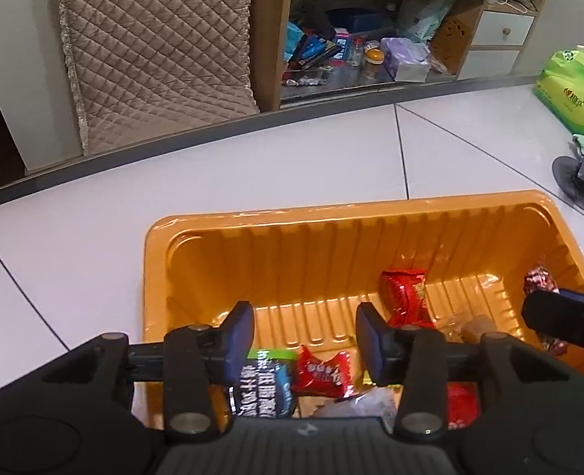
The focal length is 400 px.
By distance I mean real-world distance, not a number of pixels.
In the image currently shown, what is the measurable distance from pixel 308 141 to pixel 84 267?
0.722 ft

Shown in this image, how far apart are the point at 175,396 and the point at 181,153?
0.29 metres

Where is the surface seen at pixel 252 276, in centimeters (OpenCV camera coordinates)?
(-2.4, 2.4, 23.5)

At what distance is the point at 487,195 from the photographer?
0.783 feet

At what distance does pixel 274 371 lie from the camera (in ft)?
0.69

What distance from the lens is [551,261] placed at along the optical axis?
0.23 m

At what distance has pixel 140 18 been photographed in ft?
2.32

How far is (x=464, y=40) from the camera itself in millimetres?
948

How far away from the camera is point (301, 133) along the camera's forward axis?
357mm

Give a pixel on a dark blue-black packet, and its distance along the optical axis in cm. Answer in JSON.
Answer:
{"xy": [260, 388], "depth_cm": 20.4}

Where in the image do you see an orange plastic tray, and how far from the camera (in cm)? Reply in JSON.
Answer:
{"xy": [422, 218], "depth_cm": 22.8}

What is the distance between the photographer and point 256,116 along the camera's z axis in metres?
0.35

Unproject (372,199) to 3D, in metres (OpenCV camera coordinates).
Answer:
(0.067, -0.031, 0.320)

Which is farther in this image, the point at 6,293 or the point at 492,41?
the point at 492,41

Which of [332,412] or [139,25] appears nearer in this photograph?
[332,412]

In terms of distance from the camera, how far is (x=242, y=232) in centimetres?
21.1

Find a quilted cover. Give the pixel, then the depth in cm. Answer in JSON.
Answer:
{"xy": [153, 1], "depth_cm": 68.9}

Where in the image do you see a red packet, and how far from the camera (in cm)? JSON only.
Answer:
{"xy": [405, 297], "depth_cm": 24.3}

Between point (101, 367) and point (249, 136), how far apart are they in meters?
0.29

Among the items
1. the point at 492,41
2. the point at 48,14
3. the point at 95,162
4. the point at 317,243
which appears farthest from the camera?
the point at 492,41

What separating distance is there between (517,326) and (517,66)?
4.046 feet
